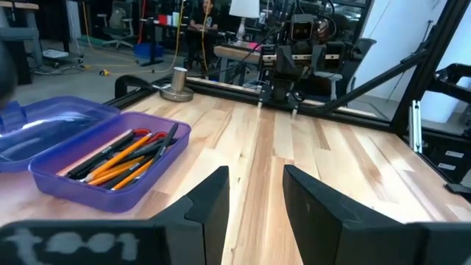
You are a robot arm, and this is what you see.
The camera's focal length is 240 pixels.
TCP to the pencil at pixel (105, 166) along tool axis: 8 in
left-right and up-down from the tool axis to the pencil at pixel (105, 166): 8 in to the left; 4 in down
